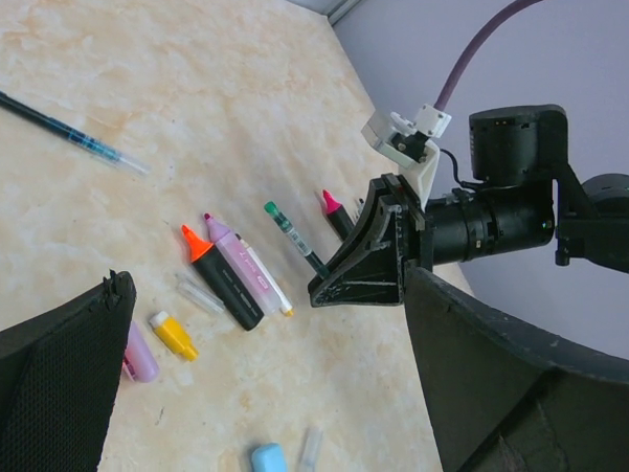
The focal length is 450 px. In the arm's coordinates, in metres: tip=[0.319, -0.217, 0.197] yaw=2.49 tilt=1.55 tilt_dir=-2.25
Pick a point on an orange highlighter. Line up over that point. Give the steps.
Orange highlighter: at (210, 265)
Going straight down, the gripper lands at: (66, 404)
Offset right in the picture ≈ 0.076 m
Offset up in the picture ≈ 0.117 m
Picture right, in the arm's axes = (cos(yaw), sin(yaw)) = (cos(2.49), sin(2.49)) = (-0.795, 0.606)
Picture up, in the arm's axes = (-sin(yaw), cos(yaw)) = (-0.606, -0.795)
Move = offset right · picture right + offset up · picture up = 0.076 · (-0.795, 0.606) + 0.117 · (-0.606, -0.795) = (-0.131, -0.047) m
New position = tip + move = (0.319, -0.217) + (-0.131, -0.047) = (0.188, -0.264) m
Distance to move = √((-0.131)² + (-0.047)²) = 0.139 m
Lined up already (within 0.02 m)? 0.139 ≥ 0.02, so no
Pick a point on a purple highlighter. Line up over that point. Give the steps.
Purple highlighter: at (223, 237)
Going straight down, the gripper lands at: (66, 404)
Offset right in the picture ≈ 0.086 m
Offset up in the picture ≈ 0.150 m
Picture right, in the arm's axes = (cos(yaw), sin(yaw)) = (cos(2.49), sin(2.49)) = (-0.795, 0.606)
Picture up, in the arm's axes = (-sin(yaw), cos(yaw)) = (-0.606, -0.795)
Move = offset right · picture right + offset up · picture up = 0.086 · (-0.795, 0.606) + 0.150 · (-0.606, -0.795) = (-0.159, -0.067) m
New position = tip + move = (0.319, -0.217) + (-0.159, -0.067) = (0.160, -0.284) m
Distance to move = √((-0.159)² + (-0.067)²) = 0.173 m
Lined up already (within 0.02 m)? 0.173 ≥ 0.02, so no
